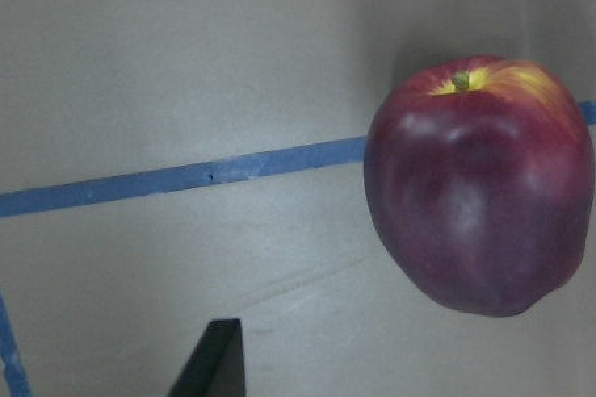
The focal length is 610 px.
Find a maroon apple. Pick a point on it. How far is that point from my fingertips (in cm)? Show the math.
Where the fingertips would meet: at (424, 329), depth ≈ 16.0 cm
Maroon apple: at (479, 167), depth ≈ 17.9 cm
Forward = object depth - fingertip depth = 17.9 - 16.0 = 1.9 cm
Right of the fingertips ≈ 1.8 cm
Down from the fingertips ≈ -4.1 cm
Total distance = sqrt(forward^2 + right^2 + down^2) = sqrt(1.9^2 + 1.8^2 + (-4.1)^2) = 4.9 cm
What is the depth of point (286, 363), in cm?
26.5
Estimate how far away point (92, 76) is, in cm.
23.8
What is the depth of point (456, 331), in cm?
26.2
